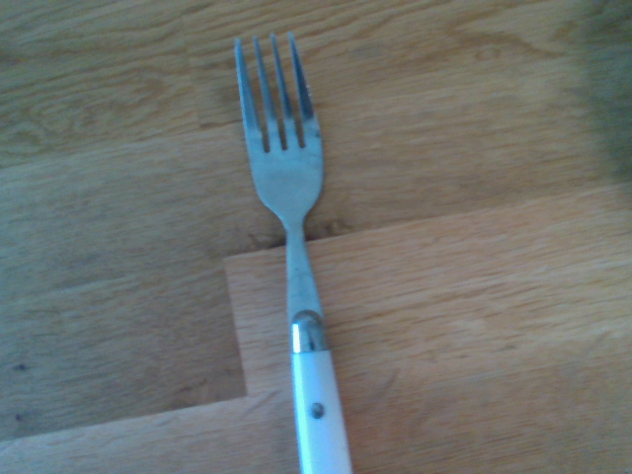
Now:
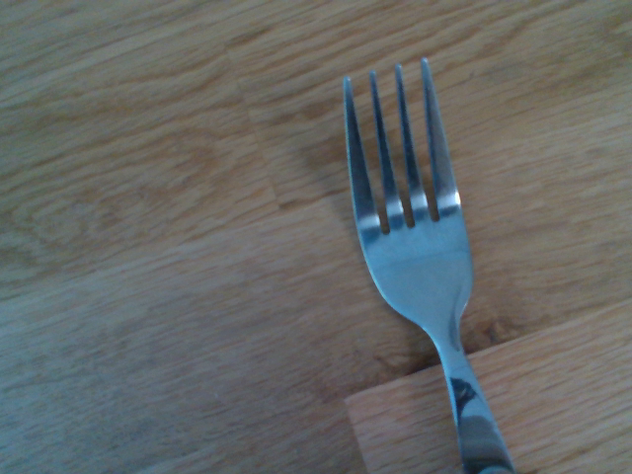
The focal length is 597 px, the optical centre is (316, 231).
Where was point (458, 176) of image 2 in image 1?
[325, 120]
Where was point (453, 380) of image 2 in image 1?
[292, 256]
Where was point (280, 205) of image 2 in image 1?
[201, 125]
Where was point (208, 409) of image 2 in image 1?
[134, 251]
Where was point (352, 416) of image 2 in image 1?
[227, 270]
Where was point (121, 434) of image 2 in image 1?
[77, 259]
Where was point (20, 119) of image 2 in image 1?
[41, 49]
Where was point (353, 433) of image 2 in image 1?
[224, 279]
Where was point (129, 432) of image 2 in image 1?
[82, 258]
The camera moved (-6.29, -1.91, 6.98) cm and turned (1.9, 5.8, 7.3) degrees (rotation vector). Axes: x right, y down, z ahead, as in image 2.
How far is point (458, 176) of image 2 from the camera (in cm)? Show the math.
In image 1: (325, 120)
Lens distortion: small
Without the rotation = (325, 120) rotated by (-1.9, -5.8, -7.3) degrees = (252, 143)
Disparity in x = 252 - 458 = -206 px
Pixels from centre = 252 - 316 = -64 px
Depth = (focal length * move right - pixels from centre * move ahead) / disparity = (597 * (-6.29) - (-64) * 6.98) / (-206) = (-3755.13 - (-446.72)) / (-206) = -3308.41 / (-206) = 16.1 cm
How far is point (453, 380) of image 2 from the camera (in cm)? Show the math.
In image 1: (292, 256)
Lens distortion: small
Without the rotation = (292, 256) rotated by (-1.9, -5.8, -7.3) degrees = (236, 283)
Disparity in x = 236 - 453 = -217 px
Pixels from centre = 236 - 316 = -80 px
Depth = (focal length * move right - pixels from centre * move ahead) / disparity = (597 * (-6.29) - (-80) * 6.98) / (-217) = (-3755.13 - (-558.4)) / (-217) = -3196.73 / (-217) = 14.7 cm
